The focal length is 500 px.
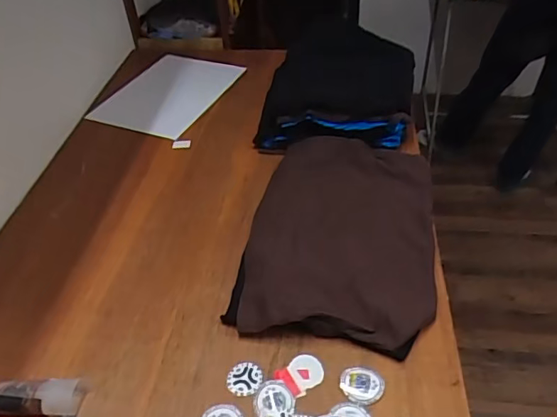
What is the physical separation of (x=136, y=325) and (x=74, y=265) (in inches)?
8.54

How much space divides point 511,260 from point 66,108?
1742 mm

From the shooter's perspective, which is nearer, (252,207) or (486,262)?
(252,207)

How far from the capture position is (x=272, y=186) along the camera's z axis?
108.7 cm

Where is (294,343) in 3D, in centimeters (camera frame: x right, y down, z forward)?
(2.6, 21.9, 81.0)

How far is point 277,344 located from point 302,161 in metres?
0.45

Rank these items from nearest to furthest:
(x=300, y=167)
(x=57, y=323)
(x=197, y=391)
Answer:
1. (x=197, y=391)
2. (x=57, y=323)
3. (x=300, y=167)

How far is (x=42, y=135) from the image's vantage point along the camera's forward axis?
1.74 m

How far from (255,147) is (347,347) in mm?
576

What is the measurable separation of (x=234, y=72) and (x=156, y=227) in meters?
0.73

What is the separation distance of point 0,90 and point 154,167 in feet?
2.62

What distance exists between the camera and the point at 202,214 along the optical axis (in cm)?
105.7

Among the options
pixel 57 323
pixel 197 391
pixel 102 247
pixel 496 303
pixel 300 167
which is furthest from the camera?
pixel 496 303

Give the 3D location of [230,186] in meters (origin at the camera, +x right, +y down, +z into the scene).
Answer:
(-0.107, -0.048, 1.114)

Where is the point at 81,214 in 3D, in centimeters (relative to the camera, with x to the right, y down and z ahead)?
(-42.9, 1.3, 108.9)

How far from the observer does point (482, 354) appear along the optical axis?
1.66m

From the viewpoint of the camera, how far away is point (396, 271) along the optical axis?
91.4 centimetres

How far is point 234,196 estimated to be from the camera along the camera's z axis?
1.10 metres

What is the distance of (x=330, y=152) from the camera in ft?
3.73

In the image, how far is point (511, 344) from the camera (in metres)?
1.70

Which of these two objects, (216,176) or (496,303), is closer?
(216,176)

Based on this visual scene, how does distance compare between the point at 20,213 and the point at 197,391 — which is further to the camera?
the point at 20,213

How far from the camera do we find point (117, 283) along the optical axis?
915 mm
